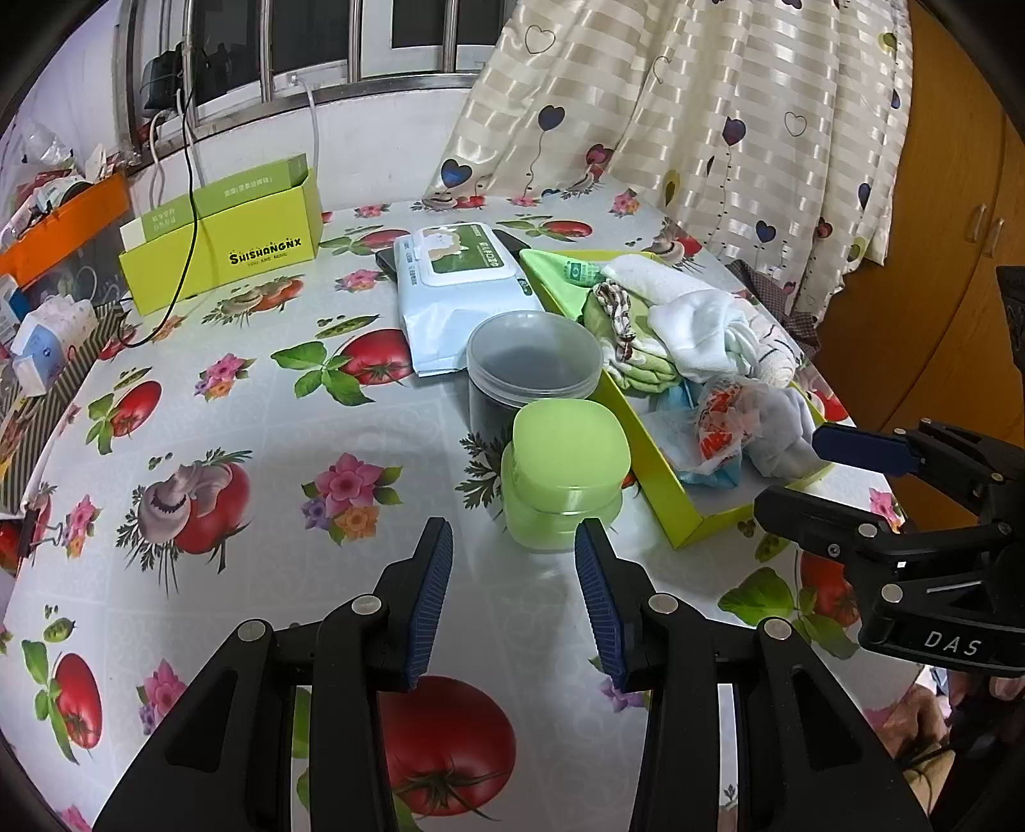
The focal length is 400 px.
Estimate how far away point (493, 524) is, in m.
0.196
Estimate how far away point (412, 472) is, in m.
0.213
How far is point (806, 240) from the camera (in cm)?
60.0
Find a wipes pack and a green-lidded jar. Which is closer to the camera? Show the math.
Wipes pack: at (457, 276), depth ≈ 23.9 cm
Green-lidded jar: at (567, 454), depth ≈ 15.2 cm
Depths: 15.2 < 23.9
Closer: green-lidded jar
